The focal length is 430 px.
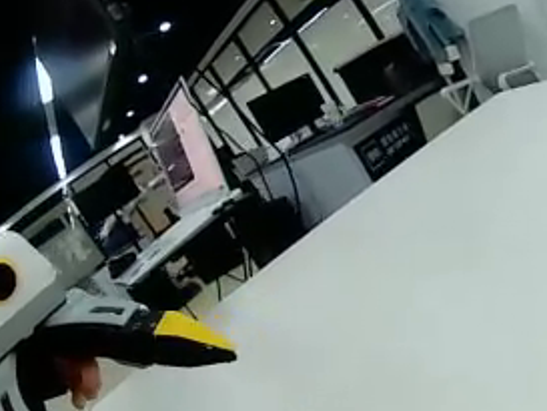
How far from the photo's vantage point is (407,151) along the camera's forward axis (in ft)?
7.50

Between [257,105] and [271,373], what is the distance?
2461 millimetres

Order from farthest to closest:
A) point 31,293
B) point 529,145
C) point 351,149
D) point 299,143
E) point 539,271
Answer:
point 299,143 → point 351,149 → point 529,145 → point 539,271 → point 31,293

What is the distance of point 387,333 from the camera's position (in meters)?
0.32

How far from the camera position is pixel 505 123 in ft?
2.34

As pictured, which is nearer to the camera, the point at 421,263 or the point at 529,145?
the point at 421,263

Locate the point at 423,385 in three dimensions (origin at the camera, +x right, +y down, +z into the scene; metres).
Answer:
(0.098, 0.112, 0.242)

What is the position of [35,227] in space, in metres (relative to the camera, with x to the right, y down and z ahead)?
(-2.753, 0.138, 4.390)

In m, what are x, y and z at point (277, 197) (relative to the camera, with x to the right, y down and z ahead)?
(0.026, -0.051, 2.668)

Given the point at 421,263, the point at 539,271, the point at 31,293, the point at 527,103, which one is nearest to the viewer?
the point at 31,293

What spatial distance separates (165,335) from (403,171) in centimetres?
63.2

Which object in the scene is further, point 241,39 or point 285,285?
point 241,39

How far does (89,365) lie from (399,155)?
2.21 metres

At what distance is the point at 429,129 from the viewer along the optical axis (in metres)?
2.29

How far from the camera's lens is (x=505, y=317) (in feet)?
0.84

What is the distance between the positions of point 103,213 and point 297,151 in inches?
79.11

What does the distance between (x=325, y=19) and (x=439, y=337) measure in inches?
158.34

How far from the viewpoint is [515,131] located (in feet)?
2.07

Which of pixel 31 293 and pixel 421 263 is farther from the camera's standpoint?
pixel 421 263

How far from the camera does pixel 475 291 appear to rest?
30.6 centimetres

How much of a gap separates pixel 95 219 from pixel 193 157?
306.4cm

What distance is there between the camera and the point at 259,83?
4857 millimetres

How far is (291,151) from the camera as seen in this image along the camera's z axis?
2.54 m
